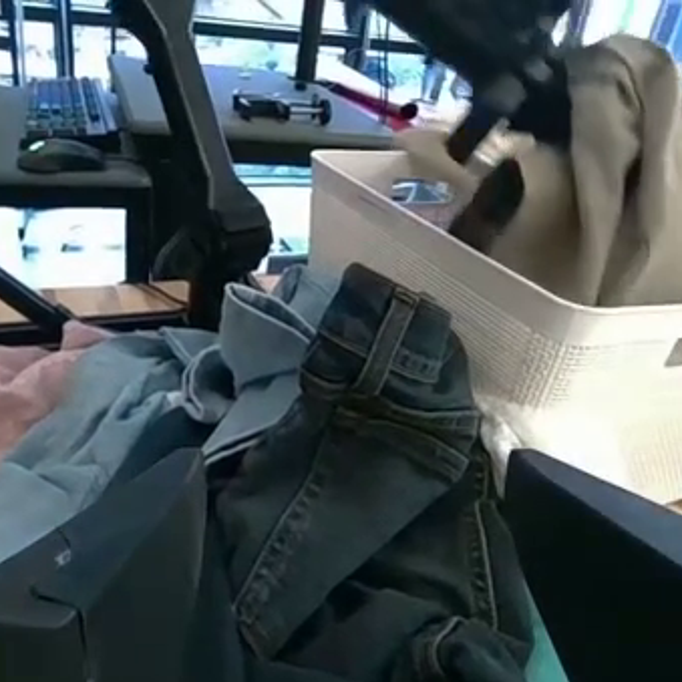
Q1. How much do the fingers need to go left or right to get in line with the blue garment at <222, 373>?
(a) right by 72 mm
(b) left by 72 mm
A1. b

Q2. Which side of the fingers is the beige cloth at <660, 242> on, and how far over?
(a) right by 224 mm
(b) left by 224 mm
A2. a

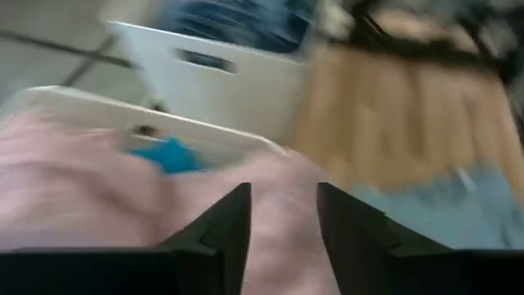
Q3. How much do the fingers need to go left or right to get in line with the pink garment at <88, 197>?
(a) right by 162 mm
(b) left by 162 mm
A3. b

